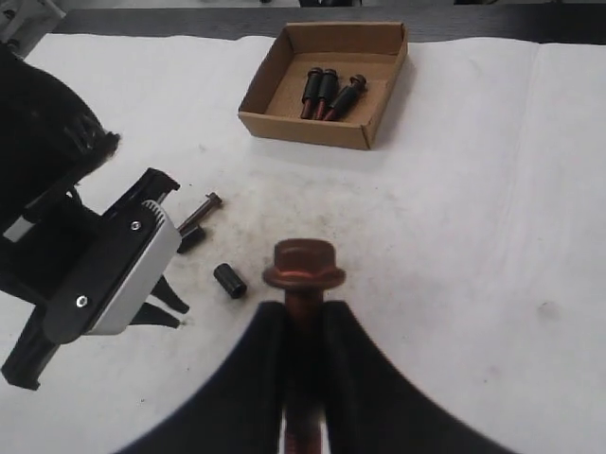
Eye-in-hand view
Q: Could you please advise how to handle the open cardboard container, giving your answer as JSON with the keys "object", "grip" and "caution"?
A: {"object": "open cardboard box", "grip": "pinch one side wall gently or support it from below", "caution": "keep it level so the contents do not spill, and avoid crushing the walls"}
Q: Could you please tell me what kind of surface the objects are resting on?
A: They are resting on a pale, whitish surface that looks like a tabletop.
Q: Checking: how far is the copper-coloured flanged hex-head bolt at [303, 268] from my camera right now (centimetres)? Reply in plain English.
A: The camera is 10.6 centimetres from the copper-coloured flanged hex-head bolt at [303, 268].
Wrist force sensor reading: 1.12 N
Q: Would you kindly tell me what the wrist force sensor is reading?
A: The wrist force sensor is reading 1.12 N.
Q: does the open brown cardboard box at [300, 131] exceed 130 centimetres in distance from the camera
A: no
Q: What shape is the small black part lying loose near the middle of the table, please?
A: It is a short cylinder.
